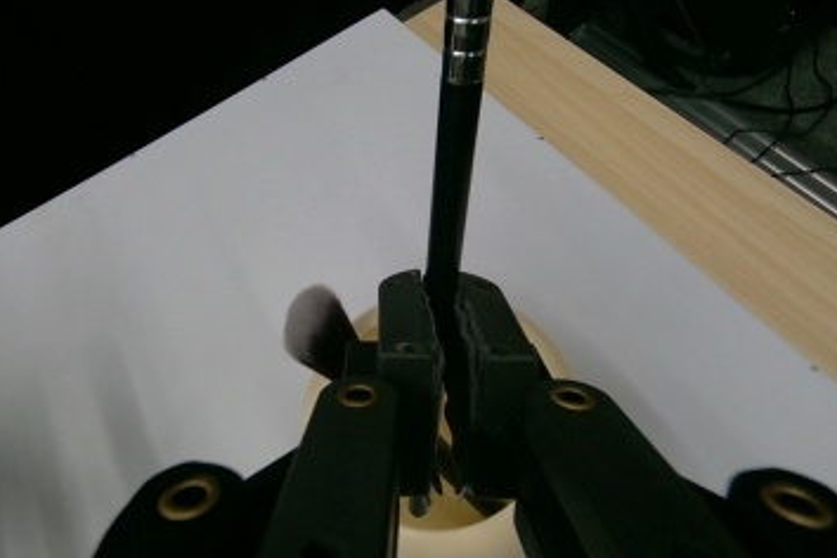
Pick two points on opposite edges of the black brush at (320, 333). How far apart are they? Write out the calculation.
Real size ≈ 2.5 cm
Opposite edges: (302, 363), (340, 300)
Apparent size = √((340 − 302)² + (363 − 300)²) = 74 px
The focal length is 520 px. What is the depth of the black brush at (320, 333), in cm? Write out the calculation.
Distance = focal length × real size / apparent size = 520 × 2.5 / 74 = 17.6 cm
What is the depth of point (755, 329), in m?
0.27
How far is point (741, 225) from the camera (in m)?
0.32
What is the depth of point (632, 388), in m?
0.26
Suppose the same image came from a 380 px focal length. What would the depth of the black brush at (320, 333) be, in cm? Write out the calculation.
Distance = focal length × real size / apparent size = 380 × 2.5 / 74 = 12.8 cm
